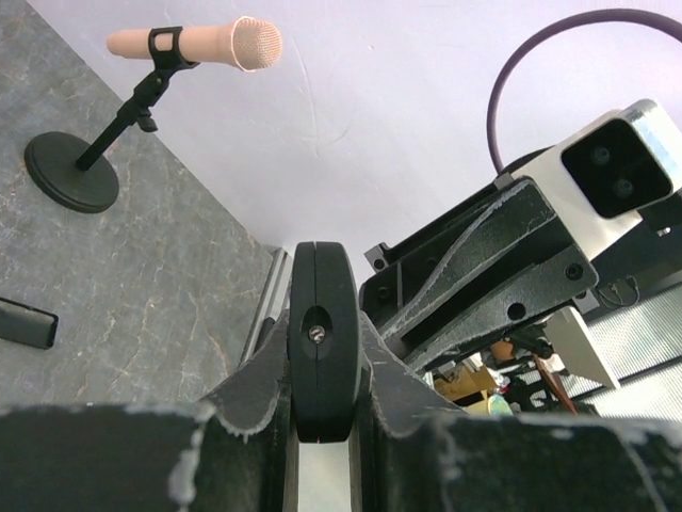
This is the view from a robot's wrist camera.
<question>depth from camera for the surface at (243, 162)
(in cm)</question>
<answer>About 83.5 cm</answer>
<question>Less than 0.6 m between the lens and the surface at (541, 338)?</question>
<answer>No</answer>
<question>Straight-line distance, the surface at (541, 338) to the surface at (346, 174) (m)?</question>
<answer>About 0.798 m</answer>
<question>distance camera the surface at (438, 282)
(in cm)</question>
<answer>About 20.2 cm</answer>
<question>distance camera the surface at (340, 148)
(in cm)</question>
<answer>About 81.8 cm</answer>
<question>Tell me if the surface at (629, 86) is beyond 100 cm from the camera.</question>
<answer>No</answer>
